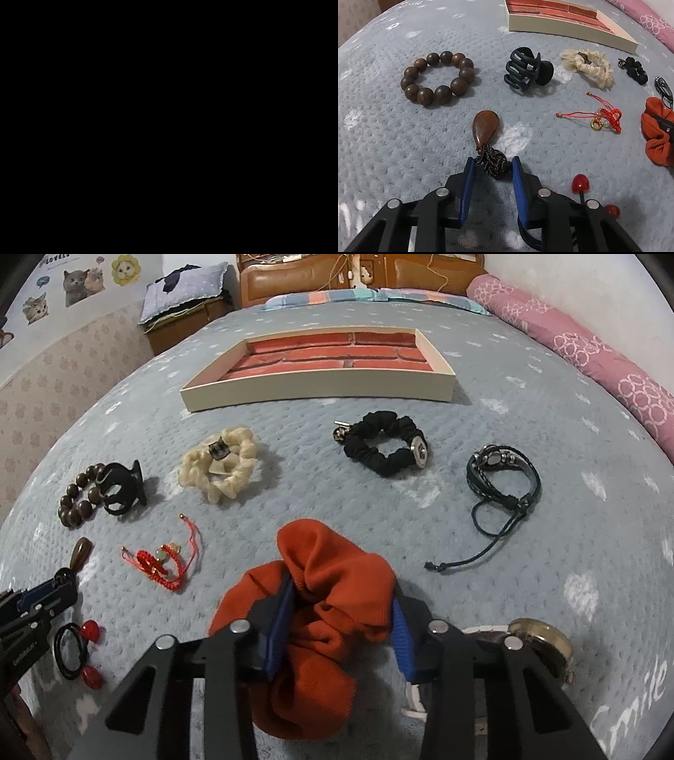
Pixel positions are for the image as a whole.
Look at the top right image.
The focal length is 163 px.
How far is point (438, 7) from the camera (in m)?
0.411
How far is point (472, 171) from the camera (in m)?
0.100
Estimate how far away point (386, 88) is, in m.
0.179
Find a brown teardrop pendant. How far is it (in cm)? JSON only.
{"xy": [485, 127], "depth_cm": 13.9}
